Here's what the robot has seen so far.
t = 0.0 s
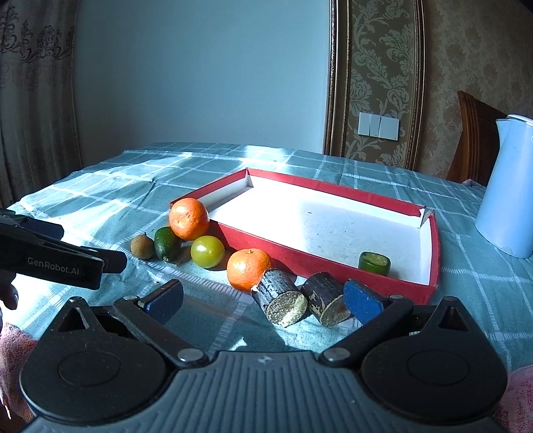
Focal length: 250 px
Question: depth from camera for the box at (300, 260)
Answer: Approximately 9.0 inches.

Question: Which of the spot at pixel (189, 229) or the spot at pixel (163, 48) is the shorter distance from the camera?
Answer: The spot at pixel (189, 229).

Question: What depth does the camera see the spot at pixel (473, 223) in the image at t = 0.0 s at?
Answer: Approximately 14.2 inches.

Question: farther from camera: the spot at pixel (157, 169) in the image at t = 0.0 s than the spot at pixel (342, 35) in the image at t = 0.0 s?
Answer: No.

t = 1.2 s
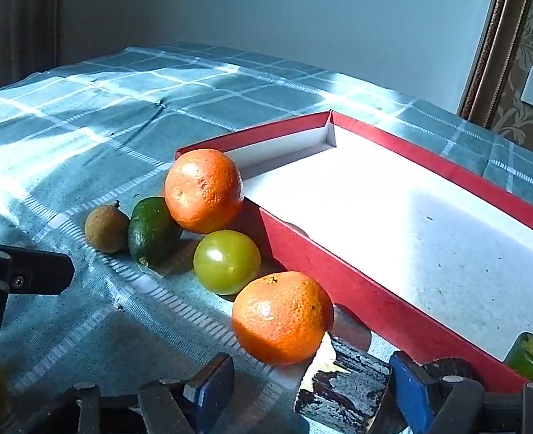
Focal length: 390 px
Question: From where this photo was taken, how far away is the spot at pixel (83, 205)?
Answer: Approximately 10.1 inches.

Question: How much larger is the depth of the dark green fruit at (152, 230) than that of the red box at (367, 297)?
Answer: Approximately 1.1 inches.

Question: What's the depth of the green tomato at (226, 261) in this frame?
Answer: Approximately 7.3 inches.

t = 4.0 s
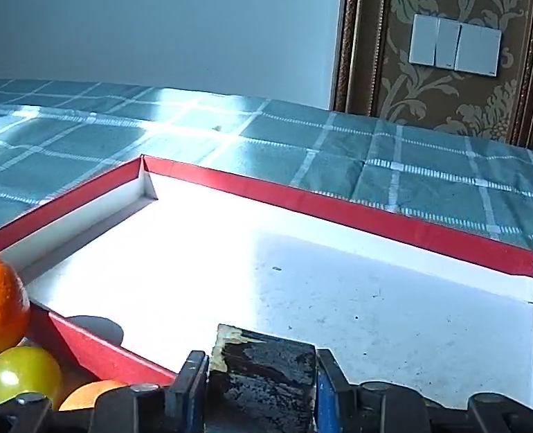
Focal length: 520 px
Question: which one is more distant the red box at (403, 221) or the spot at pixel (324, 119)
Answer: The spot at pixel (324, 119).

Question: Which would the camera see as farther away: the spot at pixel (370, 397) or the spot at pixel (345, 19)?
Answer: The spot at pixel (345, 19).

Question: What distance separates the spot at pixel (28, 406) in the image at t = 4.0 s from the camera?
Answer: Approximately 3.2 inches.

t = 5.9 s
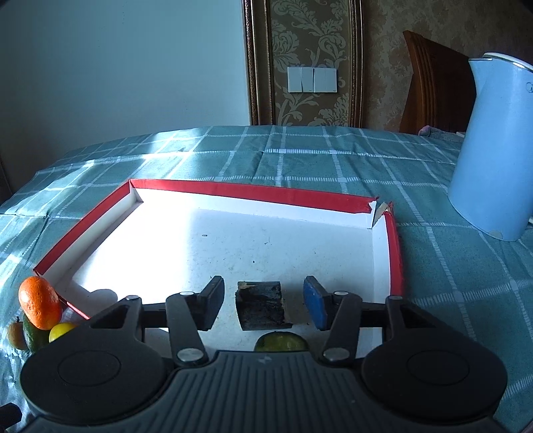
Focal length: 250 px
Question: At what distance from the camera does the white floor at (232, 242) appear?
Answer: Approximately 9.5 inches.

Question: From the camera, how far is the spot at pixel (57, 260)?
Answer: Approximately 7.8 inches.

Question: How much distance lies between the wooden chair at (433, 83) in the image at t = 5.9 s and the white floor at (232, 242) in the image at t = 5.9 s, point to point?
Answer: Approximately 39.2 inches.

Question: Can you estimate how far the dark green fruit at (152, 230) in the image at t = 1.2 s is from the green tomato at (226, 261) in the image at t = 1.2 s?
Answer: Approximately 1.9 inches.

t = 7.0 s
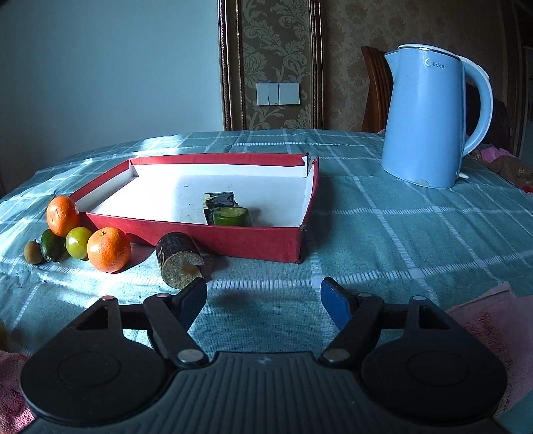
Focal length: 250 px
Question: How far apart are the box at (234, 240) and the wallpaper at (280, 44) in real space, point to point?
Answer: Approximately 35.6 inches.

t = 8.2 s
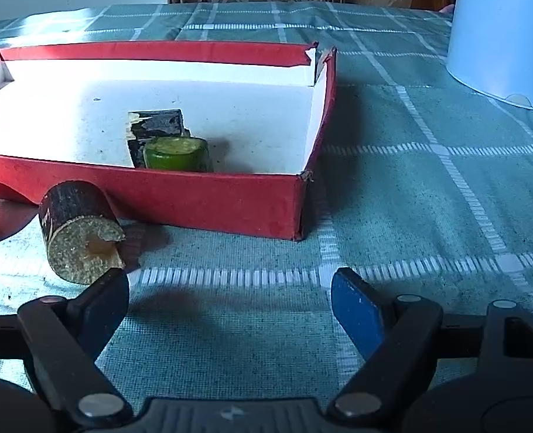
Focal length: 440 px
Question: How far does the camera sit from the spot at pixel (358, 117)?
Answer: Approximately 12.0 inches.

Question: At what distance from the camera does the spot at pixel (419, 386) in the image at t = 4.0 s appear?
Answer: Approximately 9.6 inches.

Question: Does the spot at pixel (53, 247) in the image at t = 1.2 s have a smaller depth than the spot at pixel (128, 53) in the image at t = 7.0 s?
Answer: Yes.

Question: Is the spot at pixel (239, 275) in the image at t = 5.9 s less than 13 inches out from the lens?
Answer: Yes.

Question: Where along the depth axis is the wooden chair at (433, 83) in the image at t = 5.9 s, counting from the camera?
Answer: Approximately 27.2 inches.

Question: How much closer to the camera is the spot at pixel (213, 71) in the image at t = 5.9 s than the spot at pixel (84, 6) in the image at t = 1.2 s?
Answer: 11.0 inches.

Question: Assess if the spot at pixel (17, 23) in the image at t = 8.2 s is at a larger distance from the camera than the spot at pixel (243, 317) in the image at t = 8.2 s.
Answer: Yes.

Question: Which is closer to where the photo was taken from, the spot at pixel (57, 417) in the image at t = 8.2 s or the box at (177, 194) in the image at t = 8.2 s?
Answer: The spot at pixel (57, 417) in the image at t = 8.2 s.

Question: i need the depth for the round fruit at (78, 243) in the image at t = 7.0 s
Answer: Approximately 7.7 inches.

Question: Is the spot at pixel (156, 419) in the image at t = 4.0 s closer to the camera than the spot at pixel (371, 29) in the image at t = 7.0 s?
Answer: Yes.

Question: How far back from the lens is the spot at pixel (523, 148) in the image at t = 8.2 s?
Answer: Approximately 10.9 inches.

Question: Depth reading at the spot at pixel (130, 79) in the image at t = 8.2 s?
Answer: Approximately 13.8 inches.

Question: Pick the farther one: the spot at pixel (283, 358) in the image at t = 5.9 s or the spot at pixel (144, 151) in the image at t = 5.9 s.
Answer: The spot at pixel (144, 151) in the image at t = 5.9 s.

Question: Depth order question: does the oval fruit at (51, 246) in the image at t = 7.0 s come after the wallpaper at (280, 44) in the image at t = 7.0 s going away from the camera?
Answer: No.

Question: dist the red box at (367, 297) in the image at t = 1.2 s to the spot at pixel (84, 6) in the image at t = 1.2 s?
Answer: Approximately 49.0 inches.

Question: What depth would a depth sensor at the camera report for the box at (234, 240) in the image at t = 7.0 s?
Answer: Approximately 7.7 inches.

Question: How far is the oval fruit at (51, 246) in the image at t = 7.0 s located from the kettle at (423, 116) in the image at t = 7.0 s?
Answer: Approximately 20.6 inches.

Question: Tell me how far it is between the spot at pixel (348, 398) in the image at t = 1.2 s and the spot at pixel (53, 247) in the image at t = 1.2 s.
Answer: Approximately 7.6 inches.

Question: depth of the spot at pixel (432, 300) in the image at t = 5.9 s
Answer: Approximately 6.7 inches.

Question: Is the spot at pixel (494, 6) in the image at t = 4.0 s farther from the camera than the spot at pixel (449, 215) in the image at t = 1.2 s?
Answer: Yes.

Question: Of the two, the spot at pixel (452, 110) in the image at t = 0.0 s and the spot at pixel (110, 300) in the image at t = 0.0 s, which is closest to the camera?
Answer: The spot at pixel (110, 300) in the image at t = 0.0 s.

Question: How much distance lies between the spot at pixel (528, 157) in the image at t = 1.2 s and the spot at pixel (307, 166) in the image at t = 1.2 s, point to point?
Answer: Approximately 16.1 inches.

